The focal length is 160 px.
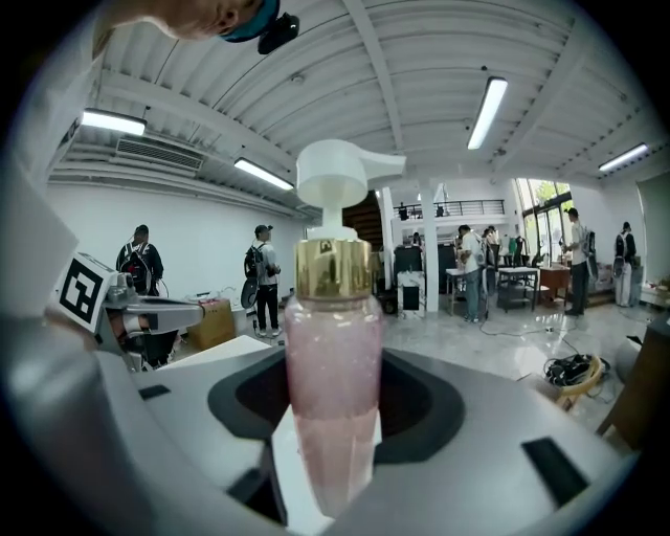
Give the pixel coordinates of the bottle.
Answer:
(329, 344)

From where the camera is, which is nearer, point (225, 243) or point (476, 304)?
point (476, 304)

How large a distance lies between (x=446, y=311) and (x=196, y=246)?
4.81 m

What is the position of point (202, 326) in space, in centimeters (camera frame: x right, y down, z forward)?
(-184.7, 80.6, 169.1)

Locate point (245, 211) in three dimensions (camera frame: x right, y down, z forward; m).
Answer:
(-2.075, -1.251, 3.150)

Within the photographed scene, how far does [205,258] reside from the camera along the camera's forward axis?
2.41 meters

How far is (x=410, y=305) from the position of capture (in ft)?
8.27

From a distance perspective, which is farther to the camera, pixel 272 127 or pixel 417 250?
pixel 417 250

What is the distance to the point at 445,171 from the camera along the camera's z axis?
96.05 inches

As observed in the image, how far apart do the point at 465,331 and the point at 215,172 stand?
15.946 ft

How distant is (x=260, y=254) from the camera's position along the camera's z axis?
2187mm

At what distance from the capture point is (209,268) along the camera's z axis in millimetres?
2478

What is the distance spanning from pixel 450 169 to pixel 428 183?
0.57 metres

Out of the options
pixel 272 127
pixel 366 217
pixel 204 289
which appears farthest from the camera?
pixel 366 217

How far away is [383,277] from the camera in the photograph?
3465 millimetres

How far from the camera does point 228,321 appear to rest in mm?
2059

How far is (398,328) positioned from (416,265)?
136.8 cm

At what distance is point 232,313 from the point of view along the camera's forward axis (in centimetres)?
223.8
